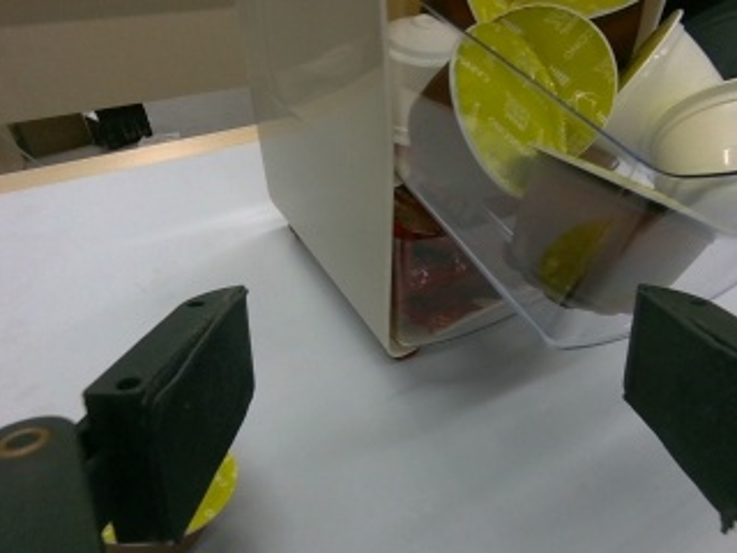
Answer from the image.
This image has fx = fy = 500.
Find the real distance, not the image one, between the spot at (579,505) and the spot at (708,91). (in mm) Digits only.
150
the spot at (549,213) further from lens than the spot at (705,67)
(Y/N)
N
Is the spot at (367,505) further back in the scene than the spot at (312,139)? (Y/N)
N
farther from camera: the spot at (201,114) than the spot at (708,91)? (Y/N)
Y
